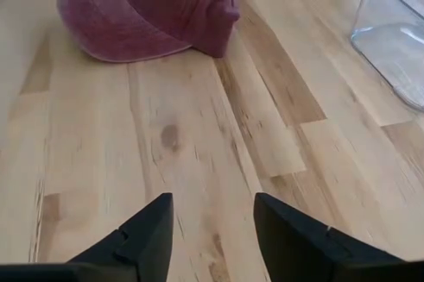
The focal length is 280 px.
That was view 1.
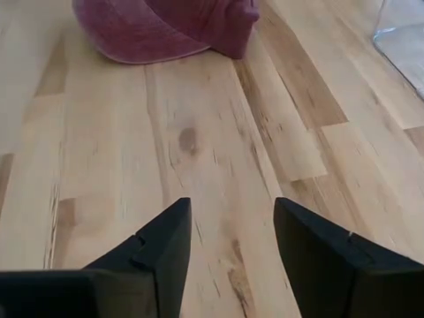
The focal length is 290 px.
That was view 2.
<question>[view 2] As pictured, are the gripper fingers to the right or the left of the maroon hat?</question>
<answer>right</answer>
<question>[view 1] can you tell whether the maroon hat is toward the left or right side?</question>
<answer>left</answer>
